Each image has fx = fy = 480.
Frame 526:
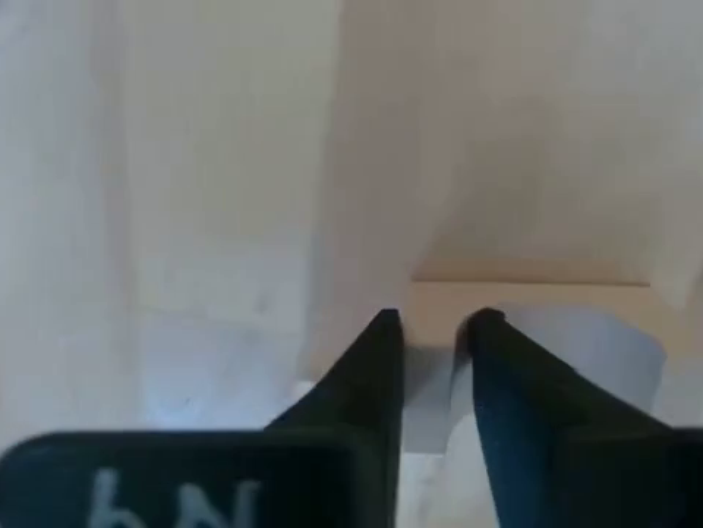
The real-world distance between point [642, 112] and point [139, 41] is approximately ten centimetres.
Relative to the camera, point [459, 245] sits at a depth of ten centimetres.
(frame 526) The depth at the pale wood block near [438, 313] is ten centimetres.
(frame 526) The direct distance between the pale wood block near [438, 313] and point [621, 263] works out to four centimetres.
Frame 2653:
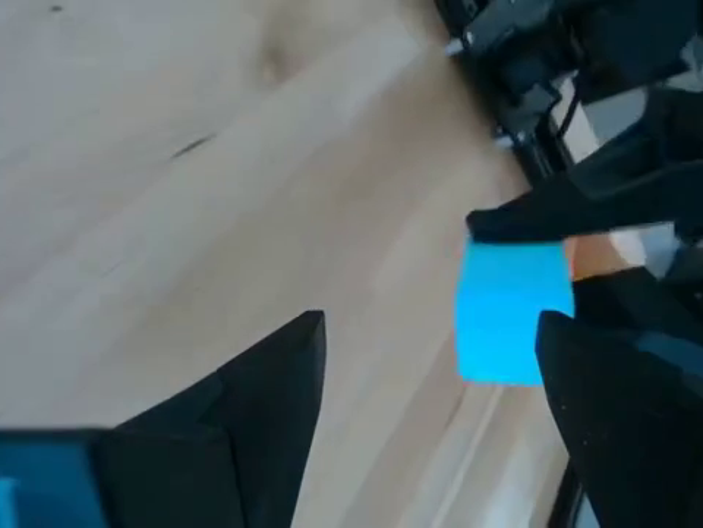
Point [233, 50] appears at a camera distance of thirty centimetres.
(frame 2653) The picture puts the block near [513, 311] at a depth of thirteen centimetres.
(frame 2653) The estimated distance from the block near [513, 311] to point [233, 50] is twenty-five centimetres.
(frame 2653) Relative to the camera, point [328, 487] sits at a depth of thirty-one centimetres.
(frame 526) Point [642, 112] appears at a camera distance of nine centimetres.
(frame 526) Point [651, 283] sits ten centimetres from the camera.
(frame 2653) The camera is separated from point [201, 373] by twenty-seven centimetres.
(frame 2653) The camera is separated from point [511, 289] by thirteen centimetres.
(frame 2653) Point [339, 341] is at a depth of thirty-three centimetres.
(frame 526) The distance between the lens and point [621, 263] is ten centimetres.
